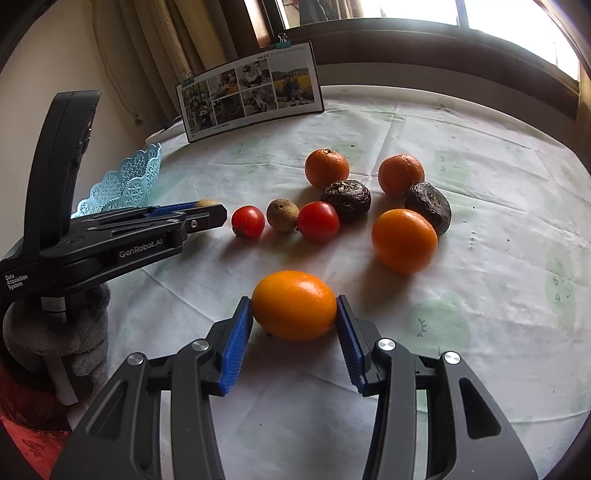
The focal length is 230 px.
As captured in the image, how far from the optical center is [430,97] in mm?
297

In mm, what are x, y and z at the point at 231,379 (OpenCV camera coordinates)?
(-23, 50, 71)

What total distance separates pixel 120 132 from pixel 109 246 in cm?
100.3

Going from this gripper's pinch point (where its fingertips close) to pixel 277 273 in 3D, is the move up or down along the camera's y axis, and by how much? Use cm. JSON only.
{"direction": "up", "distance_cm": 2.1}

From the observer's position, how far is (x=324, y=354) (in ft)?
0.37

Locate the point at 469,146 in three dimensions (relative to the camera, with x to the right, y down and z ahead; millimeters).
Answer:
(222, -122, 203)

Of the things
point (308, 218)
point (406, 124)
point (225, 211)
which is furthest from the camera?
point (406, 124)

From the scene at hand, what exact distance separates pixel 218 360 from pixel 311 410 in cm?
6.1

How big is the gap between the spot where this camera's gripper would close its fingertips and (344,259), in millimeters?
46

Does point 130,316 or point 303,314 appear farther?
point 130,316

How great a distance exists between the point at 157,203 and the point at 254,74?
0.29 metres

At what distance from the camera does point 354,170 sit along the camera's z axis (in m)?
0.21

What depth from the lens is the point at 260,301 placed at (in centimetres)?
10.8

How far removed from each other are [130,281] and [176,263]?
0.211 feet

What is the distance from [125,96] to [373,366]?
1152mm

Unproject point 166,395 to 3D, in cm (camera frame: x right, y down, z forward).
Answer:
(-8.3, 9.9, 10.6)

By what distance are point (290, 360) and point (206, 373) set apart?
0.198ft

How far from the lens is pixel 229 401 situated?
10.3cm

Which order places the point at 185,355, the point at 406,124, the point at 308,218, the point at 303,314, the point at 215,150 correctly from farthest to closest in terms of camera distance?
the point at 215,150
the point at 406,124
the point at 308,218
the point at 303,314
the point at 185,355

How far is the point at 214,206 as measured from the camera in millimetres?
169

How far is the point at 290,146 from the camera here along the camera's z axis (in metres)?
0.28

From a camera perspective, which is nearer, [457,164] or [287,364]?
[287,364]

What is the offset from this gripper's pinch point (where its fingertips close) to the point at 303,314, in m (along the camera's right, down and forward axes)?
(0.004, -0.004, -0.028)

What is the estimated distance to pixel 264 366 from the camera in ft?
0.38

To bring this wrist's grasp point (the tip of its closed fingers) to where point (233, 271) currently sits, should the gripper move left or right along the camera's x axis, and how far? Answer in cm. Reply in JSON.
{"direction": "left", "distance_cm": 4.6}

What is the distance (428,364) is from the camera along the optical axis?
6.7 centimetres

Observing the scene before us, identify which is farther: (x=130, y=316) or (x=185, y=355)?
(x=130, y=316)
